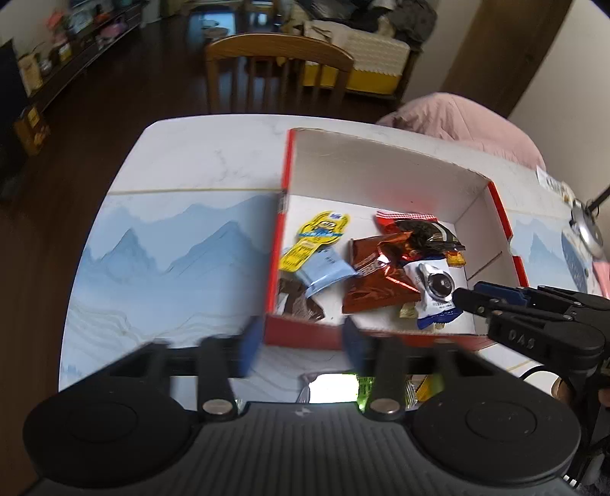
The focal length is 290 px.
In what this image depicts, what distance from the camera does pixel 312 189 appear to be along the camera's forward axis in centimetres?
36.7

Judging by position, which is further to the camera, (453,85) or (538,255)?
(453,85)

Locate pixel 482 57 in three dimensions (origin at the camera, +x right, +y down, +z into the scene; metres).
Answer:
(1.410, -1.539, 1.483)

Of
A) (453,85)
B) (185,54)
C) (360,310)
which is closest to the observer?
(360,310)

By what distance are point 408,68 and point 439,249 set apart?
193.8cm

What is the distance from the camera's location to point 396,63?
60.02 inches

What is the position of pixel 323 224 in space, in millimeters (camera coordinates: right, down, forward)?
(25, -35, 341)

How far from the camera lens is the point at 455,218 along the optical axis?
391 mm

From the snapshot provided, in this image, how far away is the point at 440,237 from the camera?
0.283 meters

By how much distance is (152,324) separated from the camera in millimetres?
267

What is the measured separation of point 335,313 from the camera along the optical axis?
0.304 meters

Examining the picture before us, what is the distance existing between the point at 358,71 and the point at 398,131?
1459 millimetres

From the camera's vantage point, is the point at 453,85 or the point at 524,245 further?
the point at 453,85

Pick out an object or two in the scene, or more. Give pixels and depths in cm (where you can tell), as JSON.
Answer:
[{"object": "yellow minion packet", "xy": [313, 240], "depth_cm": 31.8}, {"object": "light-blue packet", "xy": [324, 271], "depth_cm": 28.4}, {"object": "lamp", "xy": [585, 229]}, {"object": "brown foil packet", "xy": [376, 282], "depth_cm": 27.6}, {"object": "blue mountain-print mat", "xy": [172, 252], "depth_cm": 31.1}]

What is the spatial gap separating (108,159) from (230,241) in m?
1.519

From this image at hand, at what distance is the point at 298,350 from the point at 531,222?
21.93 inches

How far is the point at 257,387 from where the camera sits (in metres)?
0.256

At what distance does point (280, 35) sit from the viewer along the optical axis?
0.650 m
